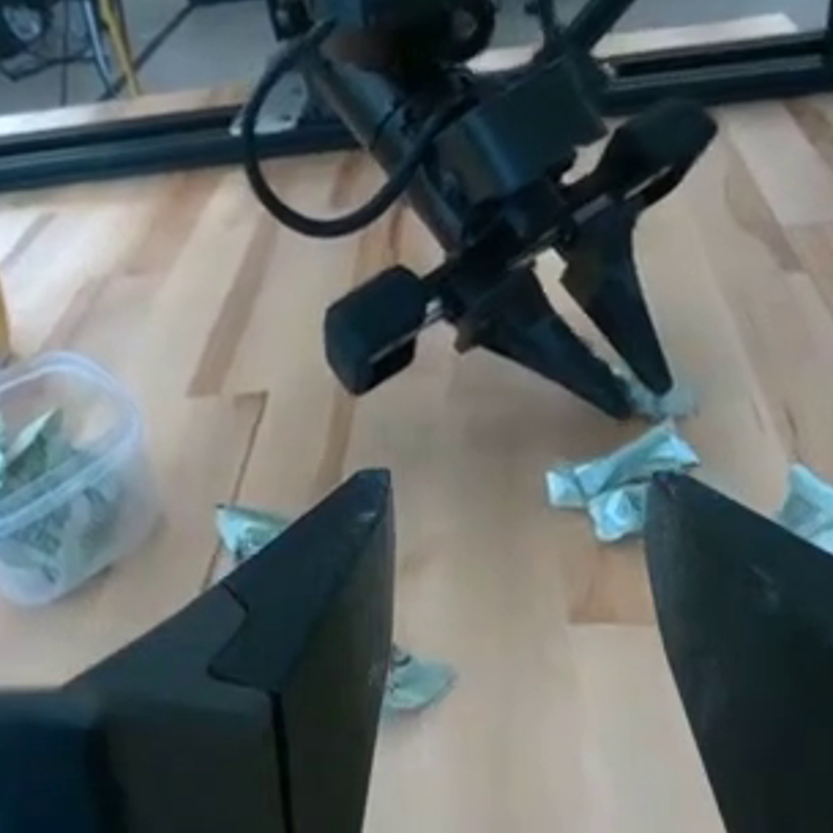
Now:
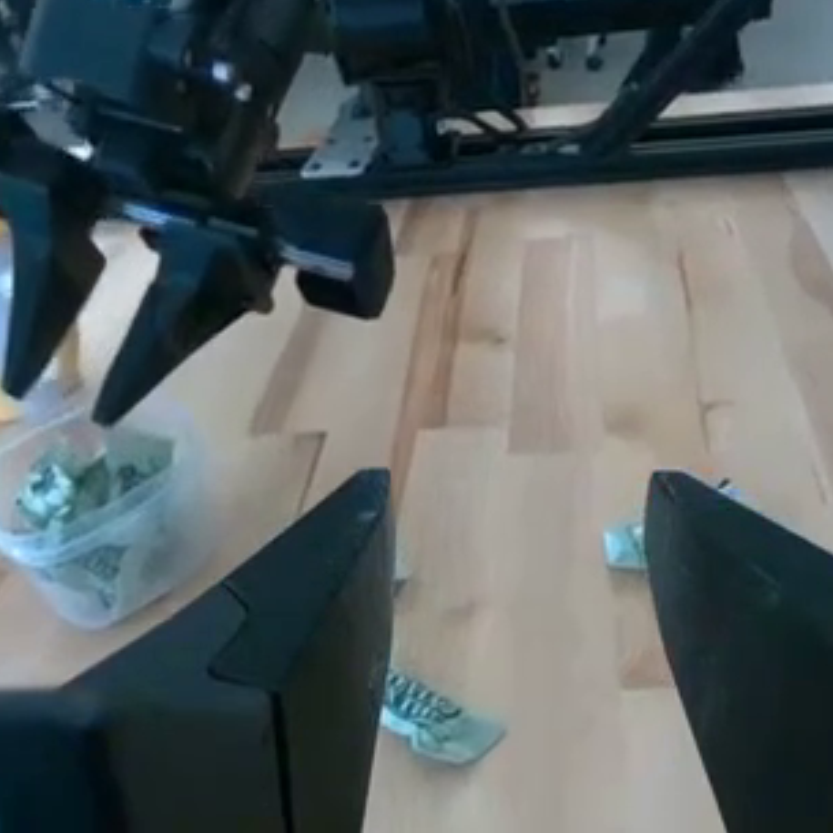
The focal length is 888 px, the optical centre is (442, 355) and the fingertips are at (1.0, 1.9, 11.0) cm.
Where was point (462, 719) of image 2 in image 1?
[412, 666]
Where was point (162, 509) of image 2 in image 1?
[102, 477]
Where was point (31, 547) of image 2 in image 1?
out of view
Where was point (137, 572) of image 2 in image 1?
[79, 543]
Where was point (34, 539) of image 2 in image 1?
out of view
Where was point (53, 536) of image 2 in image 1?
out of view
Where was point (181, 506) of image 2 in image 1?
[122, 473]
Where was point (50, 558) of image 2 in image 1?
out of view
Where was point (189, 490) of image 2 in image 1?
[129, 456]
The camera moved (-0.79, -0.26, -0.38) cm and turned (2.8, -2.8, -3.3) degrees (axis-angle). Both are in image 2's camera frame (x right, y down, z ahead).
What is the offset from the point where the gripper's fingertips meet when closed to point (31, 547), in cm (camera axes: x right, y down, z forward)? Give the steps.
In image 1: out of view, so can't triangulate
Depth ≈ 30.5 cm
Right of the camera = (x - centre x) · depth / focal length = (31 - 442) · 30.5 / 888 = -14.1 cm
Down from the camera = (y - centre y) · depth / focal length = (547 - 355) · 30.5 / 888 = 6.6 cm
From the fingertips = (right, down, depth) - fingertips = (-14.1, 6.6, 30.5) - (1.0, 1.9, 11.0) = (-15.1, 4.7, 19.5) cm
Would the fingertips close on that exact spot? no
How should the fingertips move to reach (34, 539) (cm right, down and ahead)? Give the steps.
In image 1: out of view, so can't triangulate
Depth ≈ 30.5 cm
Right of the camera = (x - centre x) · depth / focal length = (34 - 442) · 30.5 / 888 = -14.0 cm
Down from the camera = (y - centre y) · depth / focal length = (539 - 355) · 30.5 / 888 = 6.3 cm
From the fingertips = (right, down, depth) - fingertips = (-14.0, 6.3, 30.5) - (1.0, 1.9, 11.0) = (-15.0, 4.4, 19.5) cm
Would the fingertips close on that exact spot? no
